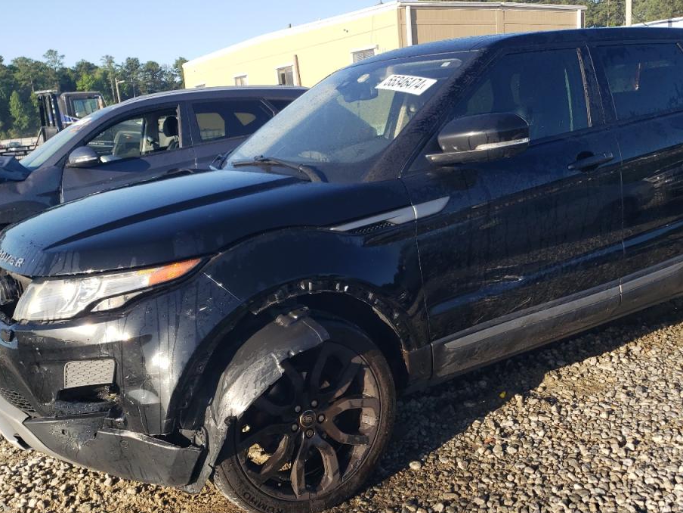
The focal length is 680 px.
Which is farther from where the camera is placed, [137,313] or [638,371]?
[638,371]

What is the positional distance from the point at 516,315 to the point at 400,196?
86cm

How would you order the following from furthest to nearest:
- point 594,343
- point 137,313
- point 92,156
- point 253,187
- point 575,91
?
point 92,156
point 594,343
point 575,91
point 253,187
point 137,313

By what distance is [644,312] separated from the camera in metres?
4.82

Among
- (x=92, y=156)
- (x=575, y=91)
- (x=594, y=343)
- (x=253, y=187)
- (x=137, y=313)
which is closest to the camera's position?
(x=137, y=313)

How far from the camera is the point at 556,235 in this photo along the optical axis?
3307 mm

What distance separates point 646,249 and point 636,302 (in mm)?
302

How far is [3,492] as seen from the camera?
130 inches

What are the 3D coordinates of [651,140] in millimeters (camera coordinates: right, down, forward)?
(1716, -642, 3689)

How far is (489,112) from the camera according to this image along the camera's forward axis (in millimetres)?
3369

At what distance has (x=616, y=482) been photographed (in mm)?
2780

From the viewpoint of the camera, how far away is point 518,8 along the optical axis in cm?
2815

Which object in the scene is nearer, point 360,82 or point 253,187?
point 253,187

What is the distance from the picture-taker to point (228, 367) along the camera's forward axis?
2.57 metres

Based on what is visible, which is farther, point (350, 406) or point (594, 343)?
point (594, 343)

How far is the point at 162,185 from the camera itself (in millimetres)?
3310

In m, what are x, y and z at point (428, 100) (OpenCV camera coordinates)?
(0.42, -0.74, 3.23)

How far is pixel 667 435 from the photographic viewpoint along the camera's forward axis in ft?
10.2

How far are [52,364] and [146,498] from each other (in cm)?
92

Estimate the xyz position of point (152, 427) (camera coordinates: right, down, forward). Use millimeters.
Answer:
(-685, 619, 2475)

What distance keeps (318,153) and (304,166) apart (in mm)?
151

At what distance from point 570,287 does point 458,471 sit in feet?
3.65

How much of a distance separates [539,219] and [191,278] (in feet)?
5.55
